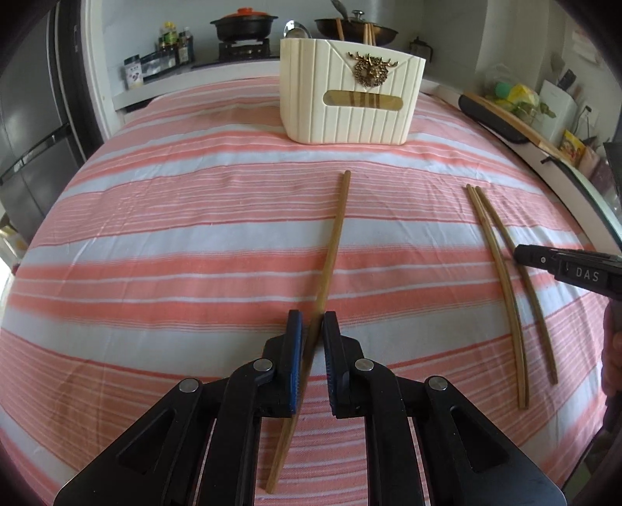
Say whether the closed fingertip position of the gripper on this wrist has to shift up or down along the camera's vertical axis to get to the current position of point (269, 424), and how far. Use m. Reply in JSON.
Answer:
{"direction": "down", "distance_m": 0.044}

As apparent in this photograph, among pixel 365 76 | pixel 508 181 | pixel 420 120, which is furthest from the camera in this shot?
pixel 420 120

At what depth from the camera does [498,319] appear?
13.0 cm

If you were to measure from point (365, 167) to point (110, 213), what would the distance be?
0.865 ft

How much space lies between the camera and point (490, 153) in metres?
0.321

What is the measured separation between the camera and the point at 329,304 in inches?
5.34

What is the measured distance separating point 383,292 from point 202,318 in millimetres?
109

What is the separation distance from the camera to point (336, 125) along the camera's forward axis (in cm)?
24.2

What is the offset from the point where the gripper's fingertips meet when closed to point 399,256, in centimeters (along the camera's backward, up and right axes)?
(-2.9, 3.6, 6.4)

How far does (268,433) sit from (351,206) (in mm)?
166

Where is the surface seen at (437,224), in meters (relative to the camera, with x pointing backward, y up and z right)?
(-0.185, 0.028, 0.111)

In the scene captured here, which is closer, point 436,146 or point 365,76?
point 365,76

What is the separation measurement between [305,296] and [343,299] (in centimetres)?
2.2

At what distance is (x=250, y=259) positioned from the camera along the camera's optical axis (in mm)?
152

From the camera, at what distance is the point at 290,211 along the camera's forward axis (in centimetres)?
18.1

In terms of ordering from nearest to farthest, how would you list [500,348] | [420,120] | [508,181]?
[500,348]
[508,181]
[420,120]

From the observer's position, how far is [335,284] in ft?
0.473

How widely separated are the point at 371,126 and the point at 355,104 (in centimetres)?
3.6

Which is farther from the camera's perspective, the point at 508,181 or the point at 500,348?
the point at 508,181

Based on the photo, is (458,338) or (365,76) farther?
(365,76)

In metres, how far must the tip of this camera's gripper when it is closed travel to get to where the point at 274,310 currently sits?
0.020

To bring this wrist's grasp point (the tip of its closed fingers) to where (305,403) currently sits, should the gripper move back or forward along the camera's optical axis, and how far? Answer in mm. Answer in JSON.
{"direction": "back", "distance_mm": 29}

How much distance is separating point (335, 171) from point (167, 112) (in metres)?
0.392

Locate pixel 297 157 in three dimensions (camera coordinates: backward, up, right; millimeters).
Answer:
(-233, 103, -12)

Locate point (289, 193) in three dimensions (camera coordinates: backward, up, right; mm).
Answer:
(-196, 54, -16)

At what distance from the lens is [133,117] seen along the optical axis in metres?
0.365

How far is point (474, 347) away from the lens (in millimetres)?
118
